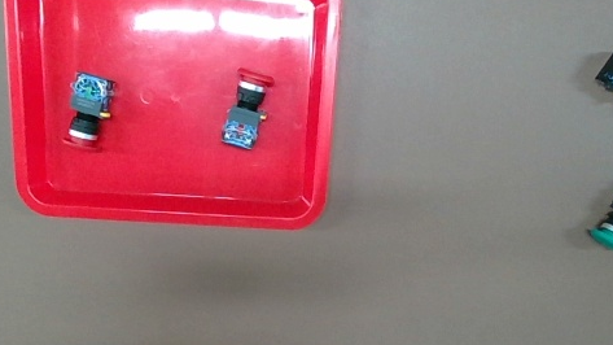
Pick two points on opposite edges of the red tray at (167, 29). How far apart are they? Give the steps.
True span ≈ 33.0 cm
Edges: (9, 81), (334, 99)
Span in pixels = √((334 - 9)² + (99 - 81)²) = 325 px
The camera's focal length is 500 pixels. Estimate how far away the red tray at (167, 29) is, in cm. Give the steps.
Depth = focal length × true span / span in pixels = 500 × 33.0 / 325 = 50.8 cm
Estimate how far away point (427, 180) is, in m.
0.555
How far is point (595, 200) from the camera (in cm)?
55.7
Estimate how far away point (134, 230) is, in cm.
57.3
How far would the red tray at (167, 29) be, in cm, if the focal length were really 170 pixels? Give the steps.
Depth = focal length × true span / span in pixels = 170 × 33.0 / 325 = 17.3 cm
